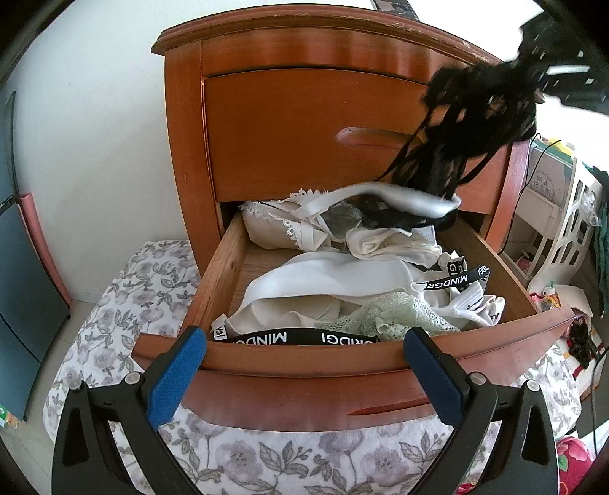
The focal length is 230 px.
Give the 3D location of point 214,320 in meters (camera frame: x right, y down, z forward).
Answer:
(-0.082, 0.055, 0.199)

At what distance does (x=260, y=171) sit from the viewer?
0.242 meters

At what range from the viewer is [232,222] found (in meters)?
0.294

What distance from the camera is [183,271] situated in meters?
0.579

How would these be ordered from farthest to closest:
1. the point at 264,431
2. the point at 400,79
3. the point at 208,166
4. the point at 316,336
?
1. the point at 264,431
2. the point at 208,166
3. the point at 400,79
4. the point at 316,336

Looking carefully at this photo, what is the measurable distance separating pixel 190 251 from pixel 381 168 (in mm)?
603

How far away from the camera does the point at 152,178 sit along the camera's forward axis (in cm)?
60.2

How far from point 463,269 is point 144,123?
2.709 feet

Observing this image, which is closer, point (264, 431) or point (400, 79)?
point (400, 79)

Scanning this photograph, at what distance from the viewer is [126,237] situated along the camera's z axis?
0.727m

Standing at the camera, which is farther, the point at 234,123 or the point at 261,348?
the point at 234,123

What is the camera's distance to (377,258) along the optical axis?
0.222 meters

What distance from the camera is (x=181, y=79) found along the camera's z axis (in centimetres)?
16.6

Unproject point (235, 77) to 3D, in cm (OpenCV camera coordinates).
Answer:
(-6.9, -18.6, 17.7)

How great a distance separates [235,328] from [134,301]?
485 mm

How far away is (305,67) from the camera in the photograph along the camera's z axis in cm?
17.4

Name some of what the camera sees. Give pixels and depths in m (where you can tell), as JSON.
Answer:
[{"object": "nightstand", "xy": [182, 152], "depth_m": 0.218}, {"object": "floral cloth", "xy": [125, 297], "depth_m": 0.494}, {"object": "white band", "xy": [403, 198]}, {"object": "closed top drawer", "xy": [304, 133], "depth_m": 0.217}, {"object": "black waistband", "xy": [297, 337], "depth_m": 0.125}]

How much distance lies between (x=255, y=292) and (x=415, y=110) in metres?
0.249
